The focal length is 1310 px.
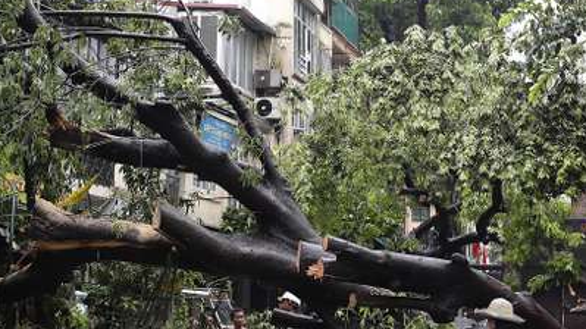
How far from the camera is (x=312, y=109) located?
1056 inches

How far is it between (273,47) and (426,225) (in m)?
22.1

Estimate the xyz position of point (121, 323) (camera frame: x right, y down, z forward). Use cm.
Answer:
(-214, 199, 1631)

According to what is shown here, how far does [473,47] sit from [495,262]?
2768cm

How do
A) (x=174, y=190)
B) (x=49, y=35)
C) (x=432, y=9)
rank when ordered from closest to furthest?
(x=49, y=35), (x=174, y=190), (x=432, y=9)

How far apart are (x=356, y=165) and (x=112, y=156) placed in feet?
35.3

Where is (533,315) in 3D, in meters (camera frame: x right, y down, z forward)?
(2.13, 1.33, 11.65)

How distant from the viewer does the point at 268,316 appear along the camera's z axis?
18687 mm

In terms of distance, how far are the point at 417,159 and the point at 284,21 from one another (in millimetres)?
19055

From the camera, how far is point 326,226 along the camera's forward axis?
80.9ft

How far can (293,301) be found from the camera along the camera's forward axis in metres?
21.3

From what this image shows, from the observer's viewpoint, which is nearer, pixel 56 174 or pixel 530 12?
pixel 56 174

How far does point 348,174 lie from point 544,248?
1309 centimetres

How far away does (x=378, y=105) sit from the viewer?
24.4 m

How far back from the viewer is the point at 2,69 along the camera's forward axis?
41.8 feet

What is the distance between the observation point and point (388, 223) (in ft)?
83.3

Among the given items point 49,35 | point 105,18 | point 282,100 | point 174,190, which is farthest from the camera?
point 174,190

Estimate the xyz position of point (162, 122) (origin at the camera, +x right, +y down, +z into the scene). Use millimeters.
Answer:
(-1329, -425, 13307)

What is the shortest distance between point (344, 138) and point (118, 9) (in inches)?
389

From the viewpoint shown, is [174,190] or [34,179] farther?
[174,190]

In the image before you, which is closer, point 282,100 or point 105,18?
point 105,18

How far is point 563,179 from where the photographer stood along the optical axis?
770 inches

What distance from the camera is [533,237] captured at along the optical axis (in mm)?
34056
